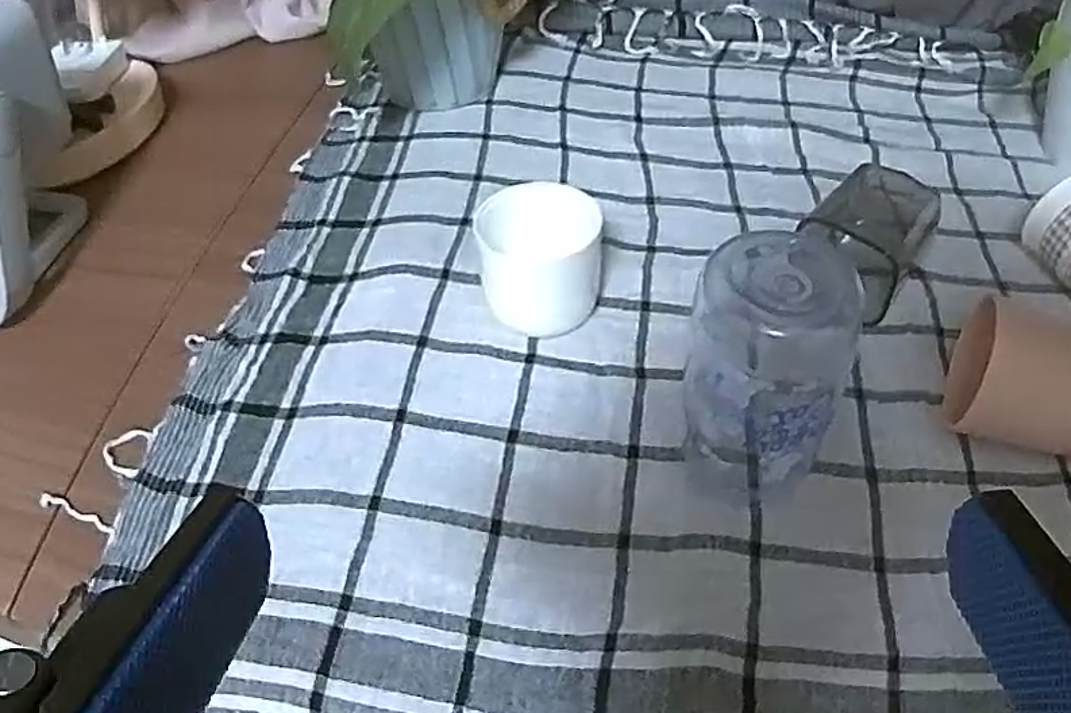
will need to grip the white cup near (523, 268), how wide is it
Answer in mm. Leave out the unit.
=> 62
Find the depth of the tan cup near (1033, 378). Answer in mm. Leave out the unit.
=> 366
Could you work out the distance between the white cup near (523, 268) and the tan cup near (1033, 378) in mm? Leave out the unit.
=> 263
